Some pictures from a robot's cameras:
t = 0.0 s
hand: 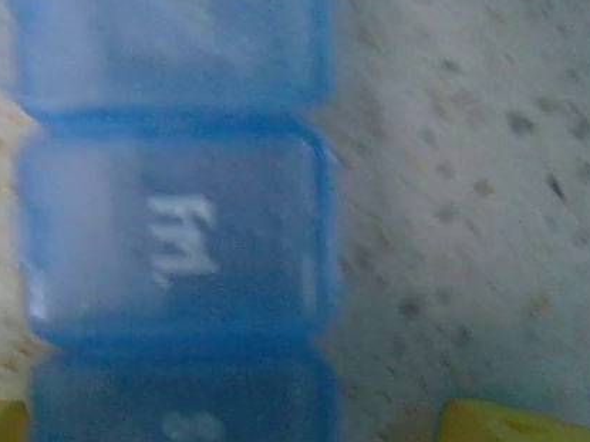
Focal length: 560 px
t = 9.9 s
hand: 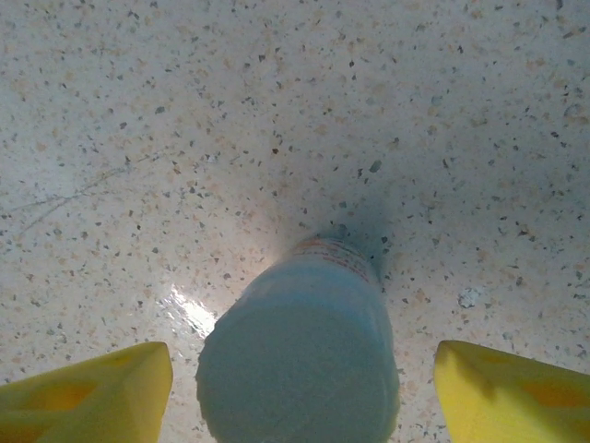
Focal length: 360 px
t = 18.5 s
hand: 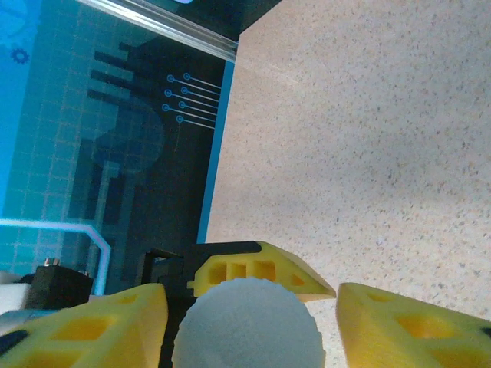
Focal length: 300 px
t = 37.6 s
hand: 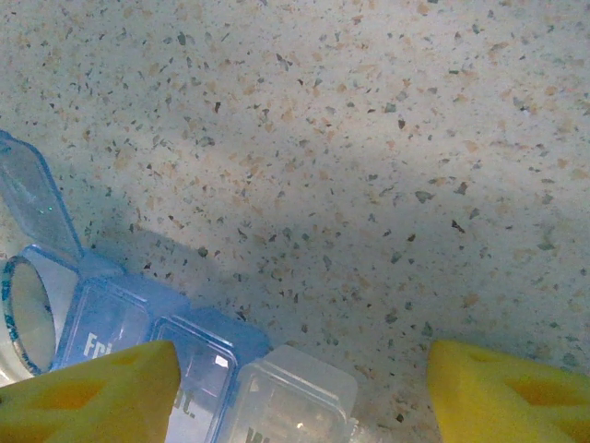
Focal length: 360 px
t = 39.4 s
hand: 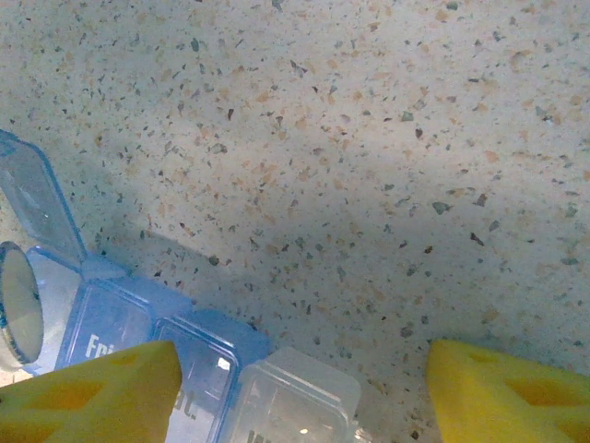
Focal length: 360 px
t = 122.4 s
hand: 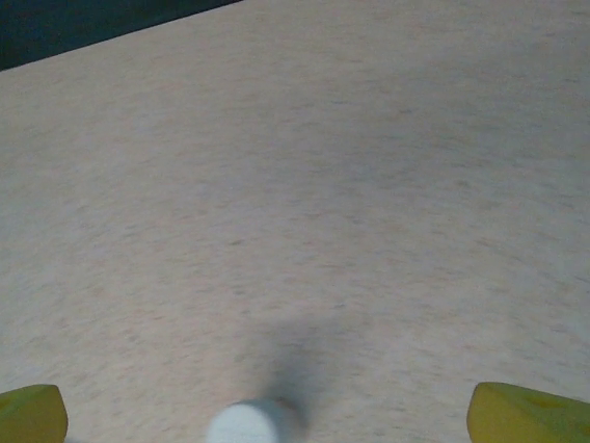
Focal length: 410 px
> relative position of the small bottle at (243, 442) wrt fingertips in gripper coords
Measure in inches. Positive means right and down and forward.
[-0.4, +4.5, +3.3]
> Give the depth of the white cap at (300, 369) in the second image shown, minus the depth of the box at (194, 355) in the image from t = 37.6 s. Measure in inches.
-1.1
